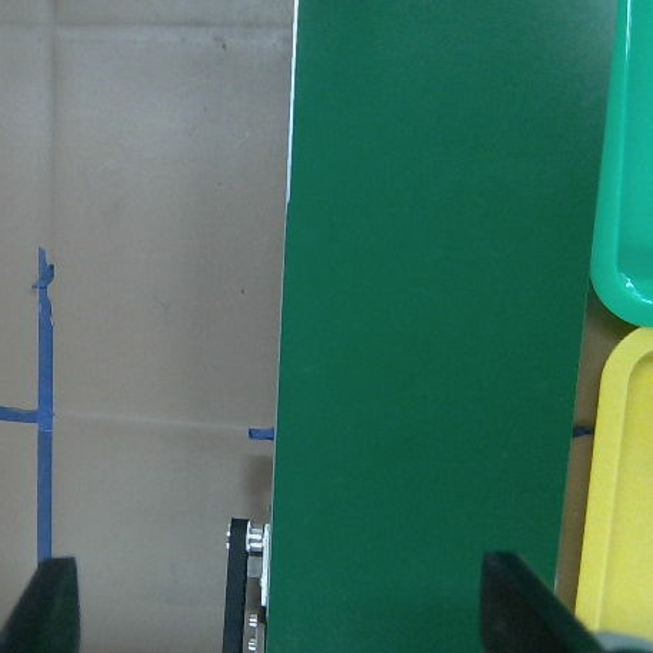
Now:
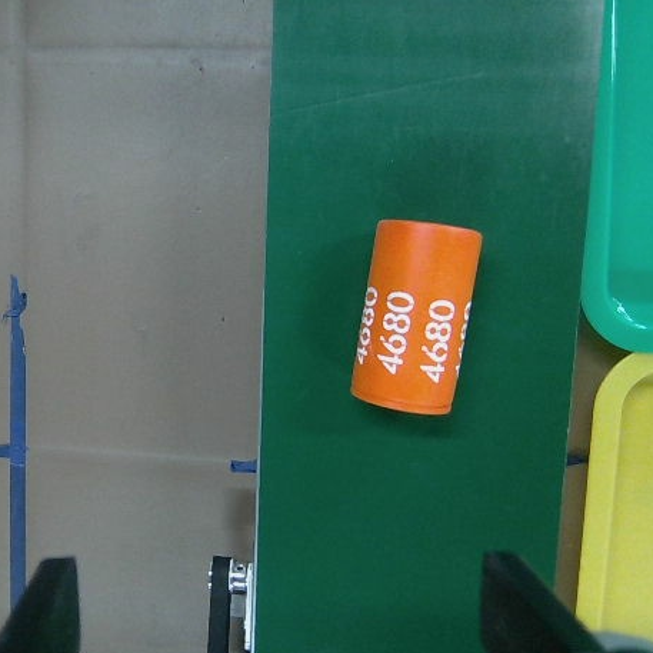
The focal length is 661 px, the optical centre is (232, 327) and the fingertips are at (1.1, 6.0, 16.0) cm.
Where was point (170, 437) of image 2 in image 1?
[191, 405]
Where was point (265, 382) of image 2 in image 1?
[282, 357]
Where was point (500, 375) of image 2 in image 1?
[509, 352]
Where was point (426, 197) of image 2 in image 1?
[441, 176]
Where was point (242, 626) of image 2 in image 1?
[258, 586]
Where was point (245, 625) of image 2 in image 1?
[261, 586]
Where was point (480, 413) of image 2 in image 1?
[488, 391]
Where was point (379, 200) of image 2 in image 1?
[397, 180]
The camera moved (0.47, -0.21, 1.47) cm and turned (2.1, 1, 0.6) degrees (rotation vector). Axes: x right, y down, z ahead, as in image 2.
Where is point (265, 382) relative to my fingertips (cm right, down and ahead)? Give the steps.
Match in image 1: (282, 357)
Lens distortion: small
Corrected for the turn = (282, 357) rotated by (-2.1, -1, -0.6) degrees = (271, 381)
Parallax in x = 271 - 265 = 6 px, too small to triangulate
Depth ≈ 32.8 cm
Right of the camera = (x - centre x) · depth / focal length = (265 - 232) · 32.8 / 661 = 1.6 cm
Down from the camera = (y - centre y) · depth / focal length = (382 - 327) · 32.8 / 661 = 2.7 cm
Offset = (right, down, depth) - fingertips = (1.6, 2.7, 32.8) - (1.1, 6.0, 16.0) = (0.5, -3.3, 16.8) cm
Is that point where the fingertips would close? no
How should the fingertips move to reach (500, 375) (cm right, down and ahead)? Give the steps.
Match in image 1: (509, 352)
Lens distortion: small
Corrected for the turn = (509, 352) rotated by (-2.1, -1, -0.6) degrees = (496, 373)
Parallax in x = 496 - 500 = -4 px, too small to triangulate
Depth ≈ 31.6 cm
Right of the camera = (x - centre x) · depth / focal length = (500 - 232) · 31.6 / 661 = 12.8 cm
Down from the camera = (y - centre y) · depth / focal length = (375 - 327) · 31.6 / 661 = 2.3 cm
Offset = (right, down, depth) - fingertips = (12.8, 2.3, 31.6) - (1.1, 6.0, 16.0) = (11.7, -3.7, 15.6) cm
Is that point where the fingertips would close? no
